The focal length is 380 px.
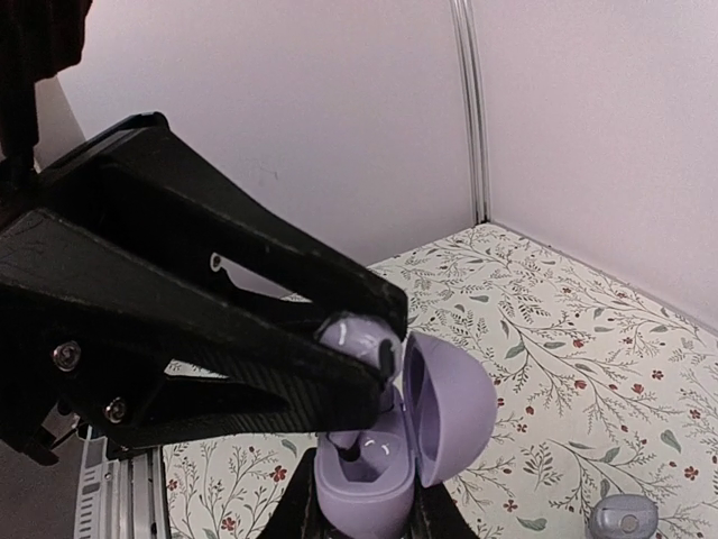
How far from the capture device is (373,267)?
715 mm

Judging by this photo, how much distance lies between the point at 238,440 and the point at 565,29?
754mm

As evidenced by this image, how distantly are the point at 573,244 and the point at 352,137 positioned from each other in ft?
1.502

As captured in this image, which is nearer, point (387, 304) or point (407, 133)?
point (387, 304)

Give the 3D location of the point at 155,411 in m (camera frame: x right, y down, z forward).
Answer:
(-0.049, 0.035, 0.079)

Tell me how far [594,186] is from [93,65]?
0.846m

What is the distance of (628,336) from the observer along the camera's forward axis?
1.386 ft

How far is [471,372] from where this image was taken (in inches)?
2.81

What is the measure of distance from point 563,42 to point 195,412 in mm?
680

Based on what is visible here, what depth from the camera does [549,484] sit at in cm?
28.6

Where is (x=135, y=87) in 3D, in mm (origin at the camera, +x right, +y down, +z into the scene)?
(-363, -291, 497)

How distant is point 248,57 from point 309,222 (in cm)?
32.3

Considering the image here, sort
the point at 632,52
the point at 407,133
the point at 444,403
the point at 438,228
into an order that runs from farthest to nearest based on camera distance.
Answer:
the point at 438,228 → the point at 407,133 → the point at 632,52 → the point at 444,403

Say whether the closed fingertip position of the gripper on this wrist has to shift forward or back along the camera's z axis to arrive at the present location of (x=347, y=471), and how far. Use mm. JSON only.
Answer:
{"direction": "back", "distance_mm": 24}

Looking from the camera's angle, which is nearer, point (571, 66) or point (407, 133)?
point (571, 66)

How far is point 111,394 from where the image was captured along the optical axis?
73 mm

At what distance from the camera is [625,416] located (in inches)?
12.73

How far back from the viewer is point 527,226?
2.421ft

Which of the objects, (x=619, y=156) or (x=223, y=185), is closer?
(x=223, y=185)

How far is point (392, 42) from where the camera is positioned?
25.18 inches

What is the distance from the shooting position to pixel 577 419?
0.341 m

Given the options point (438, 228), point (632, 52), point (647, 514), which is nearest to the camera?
point (647, 514)

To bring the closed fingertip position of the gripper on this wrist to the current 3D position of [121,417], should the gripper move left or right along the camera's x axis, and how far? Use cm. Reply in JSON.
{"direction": "left", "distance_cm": 5.9}

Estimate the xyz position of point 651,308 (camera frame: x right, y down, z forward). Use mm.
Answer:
(435, 61, 455)

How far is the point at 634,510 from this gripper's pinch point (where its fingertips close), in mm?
294

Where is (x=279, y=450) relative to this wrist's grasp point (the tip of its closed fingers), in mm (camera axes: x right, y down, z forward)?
(-89, 149, 289)

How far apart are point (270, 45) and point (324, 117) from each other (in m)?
0.164
